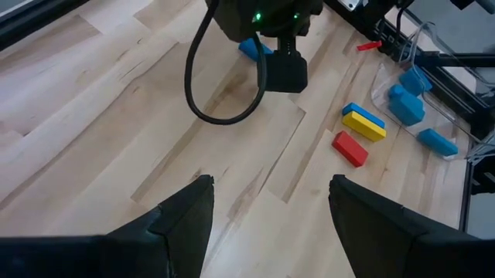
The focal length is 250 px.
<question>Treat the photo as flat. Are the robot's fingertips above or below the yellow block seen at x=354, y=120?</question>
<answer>below</answer>
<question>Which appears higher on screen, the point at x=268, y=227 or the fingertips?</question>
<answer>the fingertips</answer>
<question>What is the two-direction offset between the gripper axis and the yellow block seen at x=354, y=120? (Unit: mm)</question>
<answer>right: 172; down: 60</answer>
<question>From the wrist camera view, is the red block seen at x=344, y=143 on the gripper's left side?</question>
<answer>no</answer>
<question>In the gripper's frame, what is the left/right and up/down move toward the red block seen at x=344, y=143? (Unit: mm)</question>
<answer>right: 147; down: 90</answer>
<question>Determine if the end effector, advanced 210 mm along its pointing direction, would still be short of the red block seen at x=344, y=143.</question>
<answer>yes</answer>
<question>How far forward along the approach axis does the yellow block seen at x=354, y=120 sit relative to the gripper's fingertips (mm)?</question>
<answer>326</answer>
